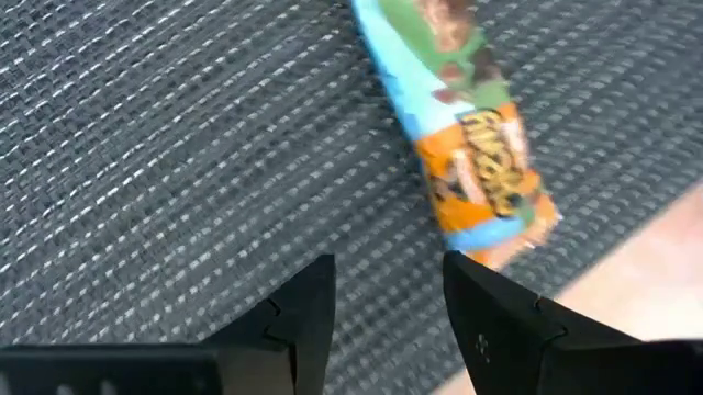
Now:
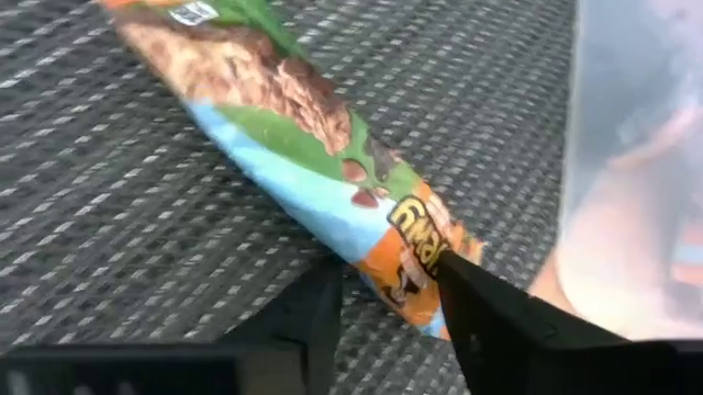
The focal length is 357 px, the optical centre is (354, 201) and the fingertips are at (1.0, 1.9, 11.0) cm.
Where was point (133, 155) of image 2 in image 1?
[315, 32]
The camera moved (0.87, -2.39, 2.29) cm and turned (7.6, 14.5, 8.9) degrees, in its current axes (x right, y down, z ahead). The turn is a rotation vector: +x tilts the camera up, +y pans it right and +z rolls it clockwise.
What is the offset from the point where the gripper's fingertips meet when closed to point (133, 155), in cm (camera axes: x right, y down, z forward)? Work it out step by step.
Match in image 1: (315, 32)
Lens distortion: small
With the camera's turn undone = (315, 32) rotated by (-7.6, -14.5, -8.9) degrees = (200, 93)
Shift in x = 200 - 133 = 67 px
Pixels from centre = 200 - 354 = -154 px
Depth = (focal length * move right - pixels from centre * move ahead) / shift = (357 * 0.87 - (-154) * 2.29) / 67 = (310.59 - (-352.66)) / 67 = 663.25 / 67 = 9.9 cm
Right of the camera = (x - centre x) * depth / focal length = (133 - 354) * 9.9 / 357 = -6.1 cm
Down from the camera = (y - centre y) * depth / focal length = (155 - 201) * 9.9 / 357 = -1.3 cm
Offset = (right, down, depth) - fingertips = (-6.1, -1.3, 9.9) - (1.0, 1.9, 11.0) = (-7.1, -3.2, -1.1) cm
Between the fingers? no
